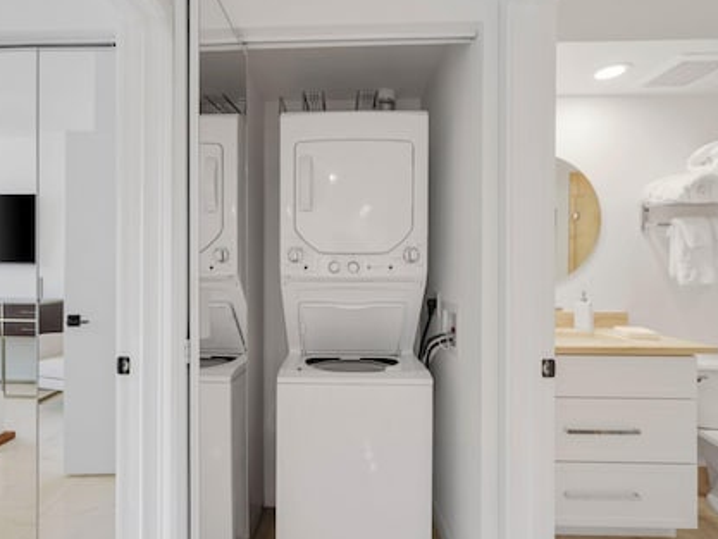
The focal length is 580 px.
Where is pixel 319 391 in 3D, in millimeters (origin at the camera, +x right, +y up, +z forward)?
(-154, -461, 2176)

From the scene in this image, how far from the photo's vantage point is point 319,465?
2.17 m

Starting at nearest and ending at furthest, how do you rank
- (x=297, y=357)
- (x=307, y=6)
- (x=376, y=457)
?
(x=307, y=6) < (x=376, y=457) < (x=297, y=357)

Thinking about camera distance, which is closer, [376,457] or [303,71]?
[376,457]

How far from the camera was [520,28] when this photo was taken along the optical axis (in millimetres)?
1725

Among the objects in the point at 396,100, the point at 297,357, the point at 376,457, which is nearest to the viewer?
the point at 376,457

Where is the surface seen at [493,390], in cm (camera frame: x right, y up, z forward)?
(42, -38, 187)

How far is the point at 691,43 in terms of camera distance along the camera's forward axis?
2.33 metres

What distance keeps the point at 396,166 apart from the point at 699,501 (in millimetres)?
2303

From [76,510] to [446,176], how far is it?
6.22ft

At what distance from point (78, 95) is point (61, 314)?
0.75 metres

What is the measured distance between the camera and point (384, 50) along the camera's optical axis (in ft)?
7.81

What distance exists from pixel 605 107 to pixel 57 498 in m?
3.08

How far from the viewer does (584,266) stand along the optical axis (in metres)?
3.17

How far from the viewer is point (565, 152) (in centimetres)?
312

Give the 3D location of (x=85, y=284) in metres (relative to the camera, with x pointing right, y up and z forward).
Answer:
(-0.93, -0.05, 1.90)

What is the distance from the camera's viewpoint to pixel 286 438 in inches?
85.2

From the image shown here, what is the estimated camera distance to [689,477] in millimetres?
2504

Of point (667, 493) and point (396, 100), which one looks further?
point (396, 100)

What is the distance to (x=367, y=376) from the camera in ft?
7.24

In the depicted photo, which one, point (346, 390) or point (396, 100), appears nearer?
point (346, 390)

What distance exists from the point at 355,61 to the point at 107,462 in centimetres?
186

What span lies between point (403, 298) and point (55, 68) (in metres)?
1.60
